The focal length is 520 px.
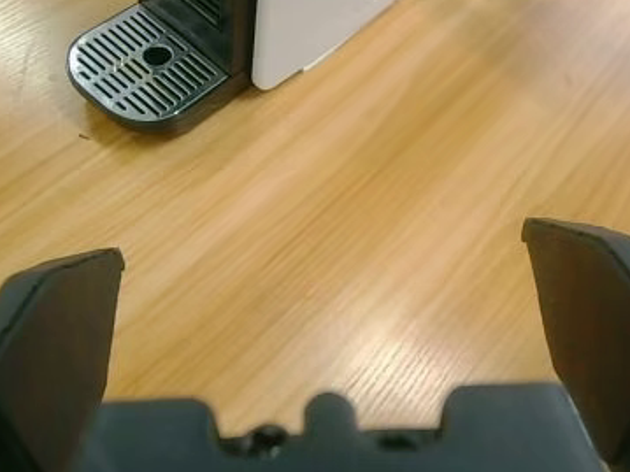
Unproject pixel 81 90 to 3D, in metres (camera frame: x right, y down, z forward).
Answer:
(-0.142, -0.088, 0.327)

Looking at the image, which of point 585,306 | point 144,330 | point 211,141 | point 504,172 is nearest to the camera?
point 585,306

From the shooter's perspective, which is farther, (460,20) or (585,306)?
(460,20)

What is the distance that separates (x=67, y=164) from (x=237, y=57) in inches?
4.94

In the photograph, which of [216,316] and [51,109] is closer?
[216,316]

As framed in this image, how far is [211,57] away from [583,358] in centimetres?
31.6

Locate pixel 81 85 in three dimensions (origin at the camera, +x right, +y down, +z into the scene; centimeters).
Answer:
(-14.2, -9.1, 32.7)

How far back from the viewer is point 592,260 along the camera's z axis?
0.311ft

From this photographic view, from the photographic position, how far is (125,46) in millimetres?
348

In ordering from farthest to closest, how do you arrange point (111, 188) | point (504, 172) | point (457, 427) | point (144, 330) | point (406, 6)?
1. point (406, 6)
2. point (504, 172)
3. point (111, 188)
4. point (144, 330)
5. point (457, 427)

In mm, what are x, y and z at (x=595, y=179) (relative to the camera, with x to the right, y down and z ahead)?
(215, -42, 405)

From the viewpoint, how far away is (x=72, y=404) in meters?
0.093

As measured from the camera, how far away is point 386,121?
393 mm

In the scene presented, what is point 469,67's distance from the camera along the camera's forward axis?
17.20 inches

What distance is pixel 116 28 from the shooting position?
1.158 ft

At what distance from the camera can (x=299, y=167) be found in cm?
36.0

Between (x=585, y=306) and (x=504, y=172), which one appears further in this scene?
(x=504, y=172)

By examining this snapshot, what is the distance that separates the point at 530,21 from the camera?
479 millimetres

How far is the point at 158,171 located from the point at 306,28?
13.6 cm

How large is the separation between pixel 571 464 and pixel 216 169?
31.8 centimetres

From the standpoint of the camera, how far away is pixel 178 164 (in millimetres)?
343

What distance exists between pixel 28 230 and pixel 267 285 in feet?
0.463

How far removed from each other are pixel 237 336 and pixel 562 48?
38.3 centimetres
